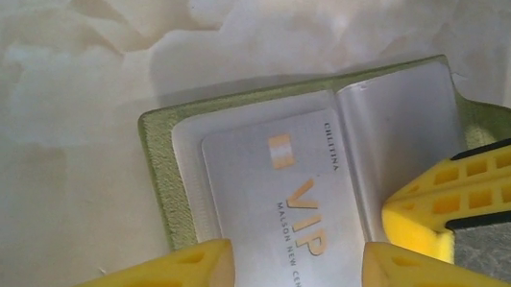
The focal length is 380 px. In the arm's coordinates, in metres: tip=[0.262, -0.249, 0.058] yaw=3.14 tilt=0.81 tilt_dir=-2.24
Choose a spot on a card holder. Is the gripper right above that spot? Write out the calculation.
Card holder: at (156, 167)
Spot straight below the gripper: (237, 240)
Offset right in the picture ≈ -0.026 m
Offset up in the picture ≈ 0.023 m
Picture right, in the arm's axes = (cos(yaw), sin(yaw)) = (cos(3.14), sin(3.14)) = (-1.000, 0.002)
Picture up, in the arm's axes = (-sin(yaw), cos(yaw)) = (-0.002, -1.000)
Move = offset right · picture right + offset up · picture up = -0.026 · (-1.000, 0.002) + 0.023 · (-0.002, -1.000) = (0.026, -0.023) m
New position = tip + move = (0.262, -0.249) + (0.026, -0.023) = (0.288, -0.272) m
Length of the move = √(0.026² + (-0.023)²) = 0.035 m
Lined up (within 0.02 m)? 0.035 ≥ 0.02, so no
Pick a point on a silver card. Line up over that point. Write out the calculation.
Silver card: at (282, 195)
Spot straight below the gripper: (237, 240)
Offset right in the picture ≈ 0.016 m
Offset up in the picture ≈ 0.014 m
Picture right, in the arm's axes = (cos(yaw), sin(yaw)) = (cos(3.14), sin(3.14)) = (-1.000, 0.002)
Picture up, in the arm's axes = (-sin(yaw), cos(yaw)) = (-0.002, -1.000)
Move = offset right · picture right + offset up · picture up = 0.016 · (-1.000, 0.002) + 0.014 · (-0.002, -1.000) = (-0.016, -0.014) m
New position = tip + move = (0.262, -0.249) + (-0.016, -0.014) = (0.246, -0.263) m
Length of the move = √((-0.016)² + (-0.014)²) = 0.021 m
Lined up already (within 0.02 m)? 0.021 ≥ 0.02, so no
